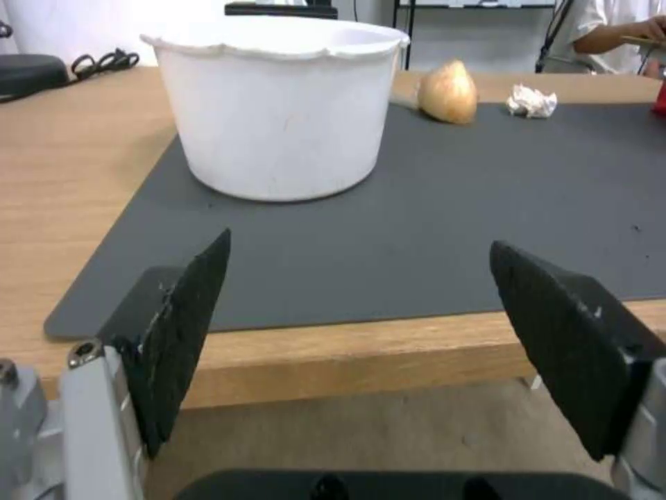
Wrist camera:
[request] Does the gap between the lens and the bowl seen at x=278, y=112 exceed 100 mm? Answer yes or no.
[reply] yes
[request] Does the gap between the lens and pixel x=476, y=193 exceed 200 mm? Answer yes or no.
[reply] yes
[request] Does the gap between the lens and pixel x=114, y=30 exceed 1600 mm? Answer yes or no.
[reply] no
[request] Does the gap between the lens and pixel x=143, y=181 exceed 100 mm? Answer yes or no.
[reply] yes
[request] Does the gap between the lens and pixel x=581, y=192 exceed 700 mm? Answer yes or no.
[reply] no
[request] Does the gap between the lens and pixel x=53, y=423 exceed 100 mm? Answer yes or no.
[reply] no
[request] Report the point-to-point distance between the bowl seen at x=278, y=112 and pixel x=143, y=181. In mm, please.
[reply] Looks like 146 mm.
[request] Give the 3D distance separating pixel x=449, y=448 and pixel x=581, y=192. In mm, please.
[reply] Around 853 mm.
